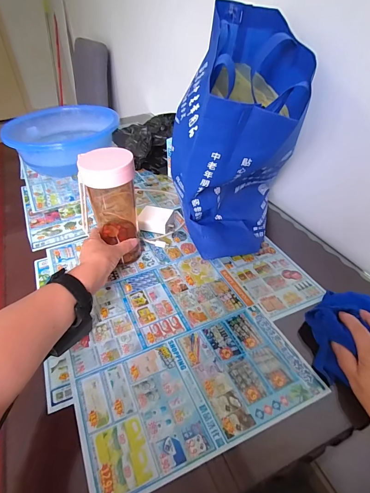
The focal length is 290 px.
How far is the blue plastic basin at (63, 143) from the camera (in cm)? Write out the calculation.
Edge pixels: (0, 139), (119, 122)
Actual size: about 35.6 cm
Size in pixels = sqrt((119 - 0)^2 + (139 - 122)^2) = 120 px
Depth = focal length * actual size / size in pixels = 290 * 35.6 / 120 = 86.0 cm
